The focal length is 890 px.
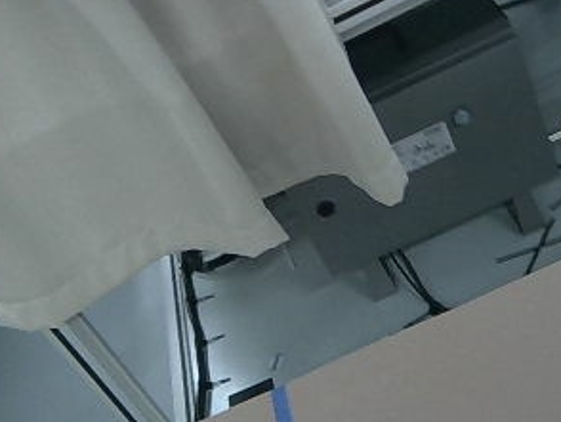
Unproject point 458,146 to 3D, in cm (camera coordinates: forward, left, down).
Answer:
(140.2, -28.5, -10.4)

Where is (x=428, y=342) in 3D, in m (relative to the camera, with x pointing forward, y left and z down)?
(0.541, -0.091, 0.081)

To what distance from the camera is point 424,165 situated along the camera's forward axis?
1412 mm

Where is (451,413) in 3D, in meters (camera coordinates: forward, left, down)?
(0.490, -0.095, 0.112)

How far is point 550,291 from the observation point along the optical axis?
52.9 cm

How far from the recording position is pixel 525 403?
18.70 inches

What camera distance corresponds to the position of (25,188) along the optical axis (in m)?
0.837

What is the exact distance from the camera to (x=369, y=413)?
1.691 feet

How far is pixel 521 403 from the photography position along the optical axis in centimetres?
47.6

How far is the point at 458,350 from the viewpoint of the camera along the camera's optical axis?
1.721 ft

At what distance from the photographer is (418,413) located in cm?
50.0

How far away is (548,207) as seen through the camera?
1.628 meters
